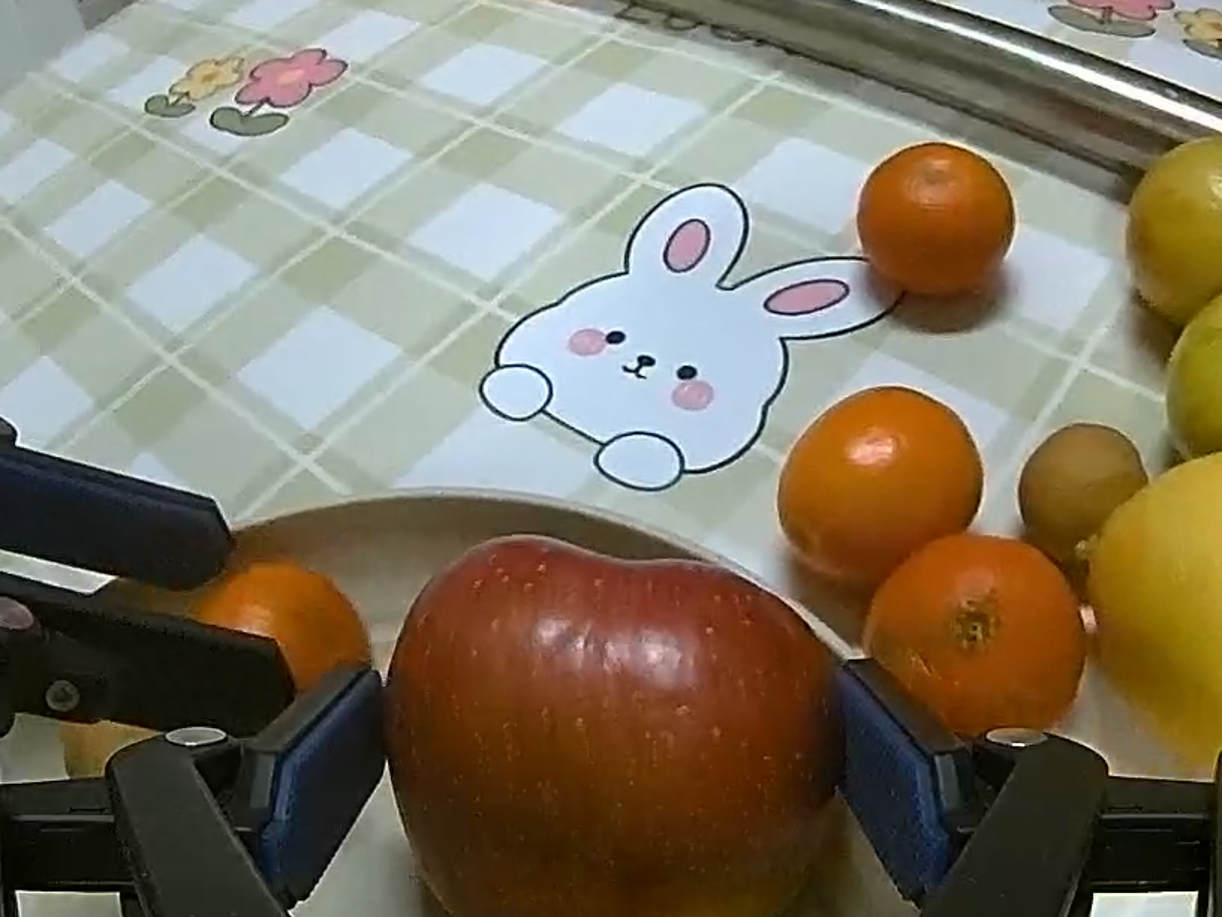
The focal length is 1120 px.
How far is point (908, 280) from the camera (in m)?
0.265
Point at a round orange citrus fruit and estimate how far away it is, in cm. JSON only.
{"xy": [978, 622], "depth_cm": 17.7}
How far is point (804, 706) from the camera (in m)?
0.123
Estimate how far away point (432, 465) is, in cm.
26.0
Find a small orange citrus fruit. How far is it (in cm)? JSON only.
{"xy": [938, 210], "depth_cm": 25.5}
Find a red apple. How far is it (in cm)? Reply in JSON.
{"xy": [613, 751], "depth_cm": 11.5}
